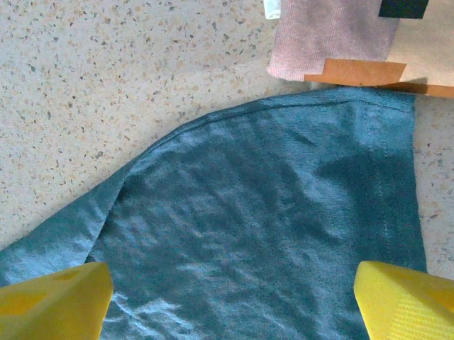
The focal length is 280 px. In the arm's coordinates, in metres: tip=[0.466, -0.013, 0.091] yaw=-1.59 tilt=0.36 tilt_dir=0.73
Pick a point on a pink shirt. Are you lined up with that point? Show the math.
Pink shirt: at (330, 35)
Going straight down, the gripper lands at: (263, 206)
Error right in the picture ≈ 0.029 m
Error up in the picture ≈ 0.081 m
Picture right, in the arm's axes = (cos(yaw), sin(yaw)) = (cos(-1.59), sin(-1.59)) = (-0.019, -1.000)
Picture up, in the arm's axes = (-sin(yaw), cos(yaw)) = (1.000, -0.019)
Move = error right × picture right + error up × picture up = 0.029 × (-0.019, -1.000) + 0.081 × (1.000, -0.019) = (0.080, -0.031) m
Target = tip + move = (0.466, -0.013) + (0.080, -0.031) = (0.546, -0.044) m
Distance to move = √(0.080² + (-0.031)²) = 0.086 m
Lined up (within 0.02 m)? 0.086 ≥ 0.02, so no
